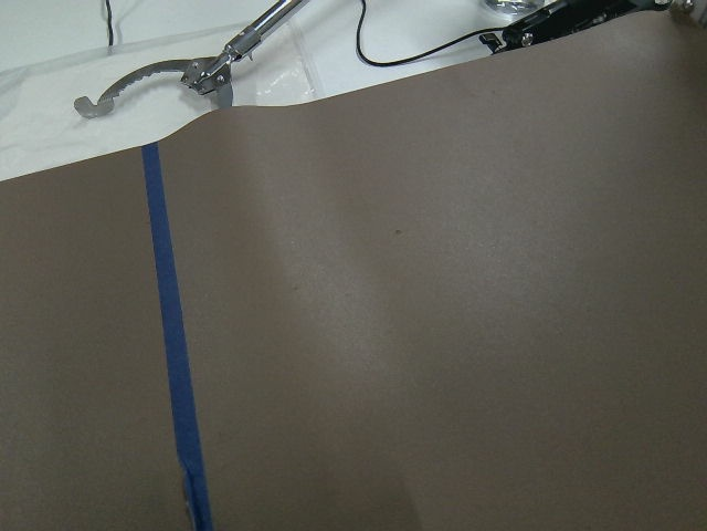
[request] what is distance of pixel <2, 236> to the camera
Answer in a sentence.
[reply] It's about 0.29 m away.
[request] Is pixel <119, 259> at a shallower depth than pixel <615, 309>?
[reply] No.
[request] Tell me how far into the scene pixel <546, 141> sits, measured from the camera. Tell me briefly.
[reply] Roughly 0.30 m from the viewpoint.
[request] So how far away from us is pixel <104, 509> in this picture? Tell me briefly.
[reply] About 0.21 m from the camera.
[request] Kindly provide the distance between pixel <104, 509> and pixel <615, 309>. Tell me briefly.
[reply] Around 0.24 m, point to point.
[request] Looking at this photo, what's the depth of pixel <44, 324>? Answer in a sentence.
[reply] Pixel <44, 324> sits about 0.26 m away.
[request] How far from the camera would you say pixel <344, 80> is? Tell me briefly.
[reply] Roughly 0.51 m from the viewpoint.
